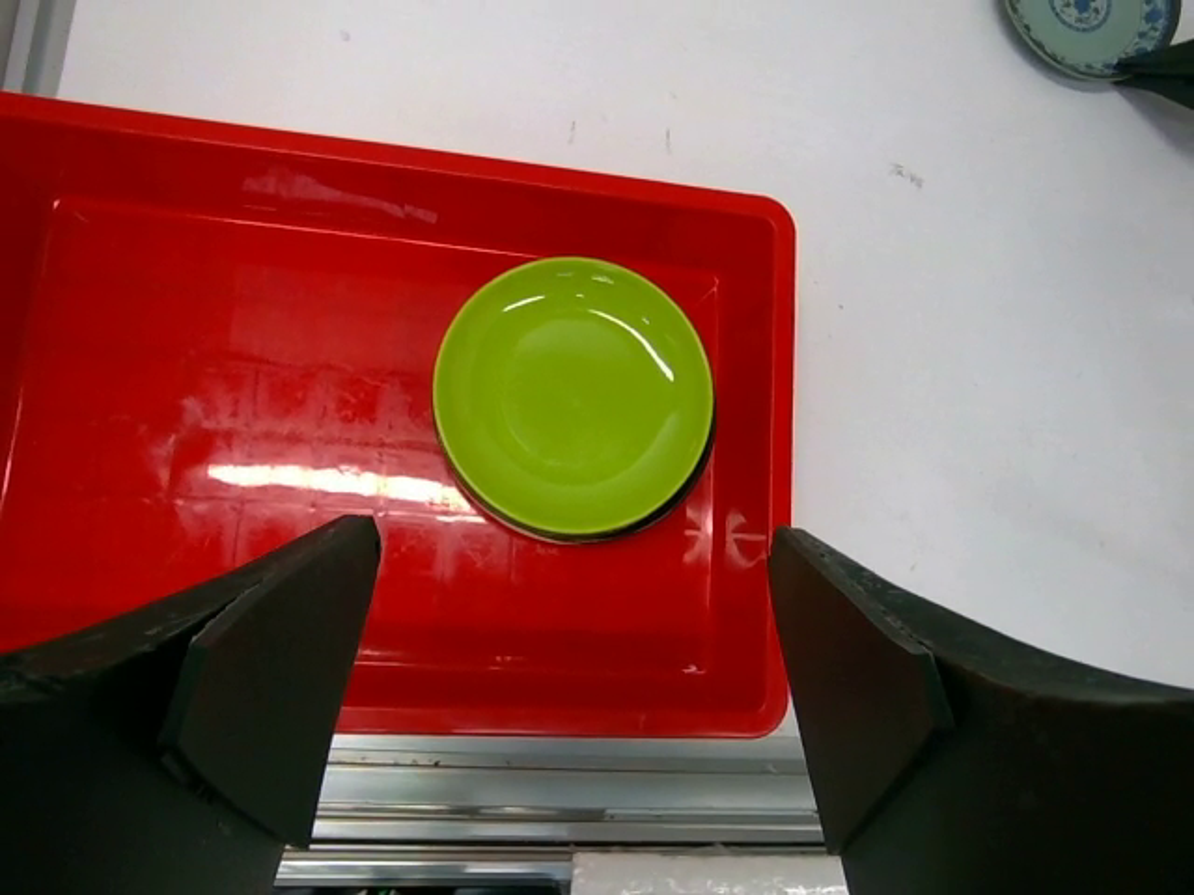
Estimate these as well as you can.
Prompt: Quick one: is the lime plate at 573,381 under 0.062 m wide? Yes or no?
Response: No.

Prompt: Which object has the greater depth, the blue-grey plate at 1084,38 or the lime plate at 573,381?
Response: blue-grey plate

